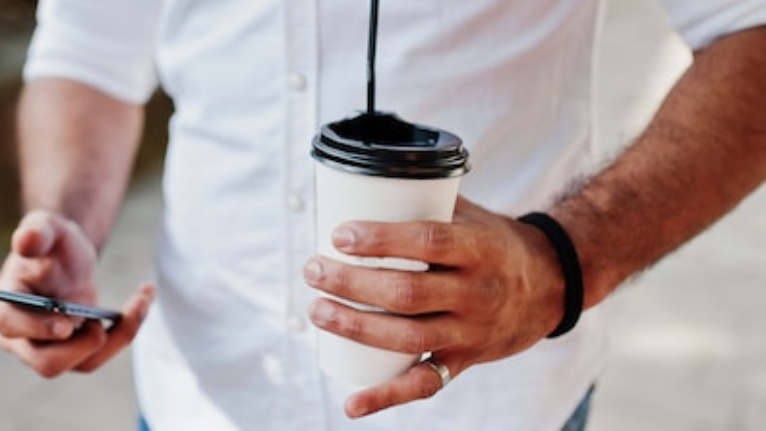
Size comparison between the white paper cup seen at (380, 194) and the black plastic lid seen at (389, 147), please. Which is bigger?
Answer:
The white paper cup
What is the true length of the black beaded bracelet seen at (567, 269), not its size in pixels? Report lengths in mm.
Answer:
About 63 millimetres
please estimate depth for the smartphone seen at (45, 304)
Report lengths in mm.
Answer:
About 1210 millimetres
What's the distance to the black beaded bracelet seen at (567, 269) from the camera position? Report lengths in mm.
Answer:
About 1022 millimetres
